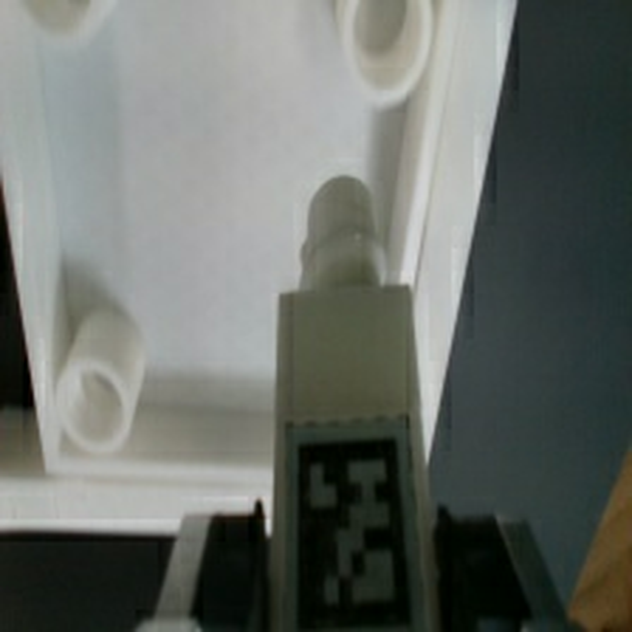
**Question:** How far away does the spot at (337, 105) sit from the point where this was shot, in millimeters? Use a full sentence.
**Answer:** From where the picture was taken, the spot at (337, 105) is about 197 mm away.

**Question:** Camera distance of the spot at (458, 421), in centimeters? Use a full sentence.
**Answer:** Seen from the camera, the spot at (458, 421) lies at a depth of 26.7 cm.

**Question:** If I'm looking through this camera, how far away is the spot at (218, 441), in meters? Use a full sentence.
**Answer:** The distance from the camera to the spot at (218, 441) is 0.223 m.

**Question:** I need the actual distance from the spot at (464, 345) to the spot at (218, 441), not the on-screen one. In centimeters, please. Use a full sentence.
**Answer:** In the real scene, the spot at (464, 345) and the spot at (218, 441) are separated by 13.7 cm, point to point.

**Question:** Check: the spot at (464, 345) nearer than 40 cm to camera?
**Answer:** Yes.

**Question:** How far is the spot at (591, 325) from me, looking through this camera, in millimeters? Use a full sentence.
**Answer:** Along the camera's viewing axis, the spot at (591, 325) is 252 mm out.

